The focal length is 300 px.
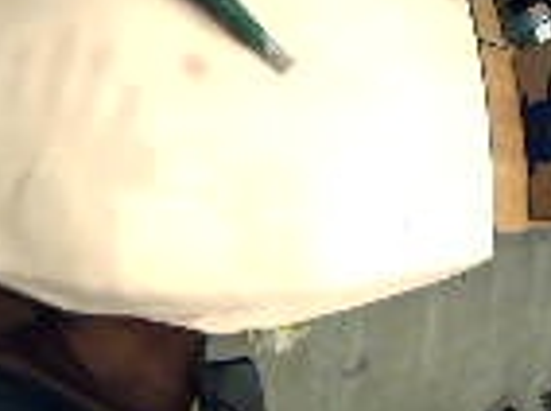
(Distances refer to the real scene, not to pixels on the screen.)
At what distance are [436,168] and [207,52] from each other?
306mm

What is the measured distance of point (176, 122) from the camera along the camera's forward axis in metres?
0.229

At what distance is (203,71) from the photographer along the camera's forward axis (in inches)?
9.20

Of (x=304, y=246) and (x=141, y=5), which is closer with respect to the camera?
(x=141, y=5)

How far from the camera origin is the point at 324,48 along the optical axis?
0.282 m

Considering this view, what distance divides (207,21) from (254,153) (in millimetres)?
127

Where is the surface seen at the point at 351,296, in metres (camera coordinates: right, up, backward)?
(0.080, -0.101, -0.320)

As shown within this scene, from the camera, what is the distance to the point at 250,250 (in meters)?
0.266

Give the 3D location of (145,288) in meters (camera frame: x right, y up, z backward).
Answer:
(-0.103, -0.070, -0.233)

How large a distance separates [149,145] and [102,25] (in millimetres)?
109

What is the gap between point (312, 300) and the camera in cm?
30.3

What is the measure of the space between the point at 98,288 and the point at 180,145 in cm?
13.3

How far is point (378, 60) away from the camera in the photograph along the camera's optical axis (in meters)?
0.310

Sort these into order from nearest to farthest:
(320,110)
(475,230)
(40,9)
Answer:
1. (40,9)
2. (320,110)
3. (475,230)

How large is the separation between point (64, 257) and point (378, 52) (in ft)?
1.236

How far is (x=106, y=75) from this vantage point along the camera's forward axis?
0.202 meters

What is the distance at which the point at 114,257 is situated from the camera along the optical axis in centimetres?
22.1

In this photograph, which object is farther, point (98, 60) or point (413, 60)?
point (413, 60)

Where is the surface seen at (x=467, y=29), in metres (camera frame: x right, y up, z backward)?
(0.326, 0.281, -0.384)

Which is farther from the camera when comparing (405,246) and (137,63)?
(405,246)

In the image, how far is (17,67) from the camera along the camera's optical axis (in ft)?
0.561

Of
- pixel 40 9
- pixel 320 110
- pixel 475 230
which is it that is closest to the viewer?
pixel 40 9

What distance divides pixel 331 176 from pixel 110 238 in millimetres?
205
